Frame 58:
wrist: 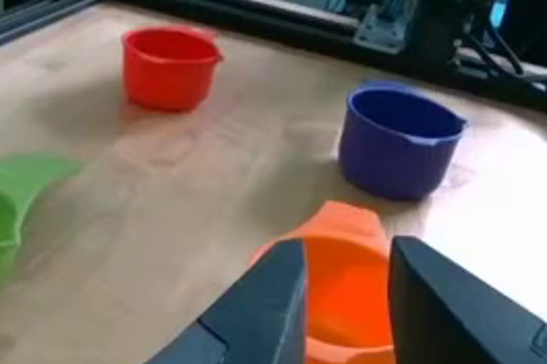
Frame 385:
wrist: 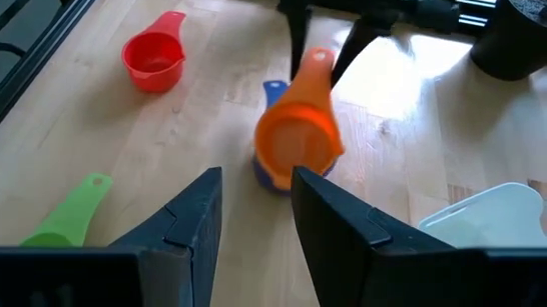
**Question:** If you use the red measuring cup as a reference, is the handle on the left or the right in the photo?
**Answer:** Left.

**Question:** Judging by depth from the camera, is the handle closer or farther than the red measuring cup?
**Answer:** Closer.

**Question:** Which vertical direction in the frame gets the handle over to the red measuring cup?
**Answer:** Up.

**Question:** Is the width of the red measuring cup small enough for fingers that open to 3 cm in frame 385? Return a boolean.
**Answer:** False

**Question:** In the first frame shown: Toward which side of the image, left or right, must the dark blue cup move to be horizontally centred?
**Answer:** Left.

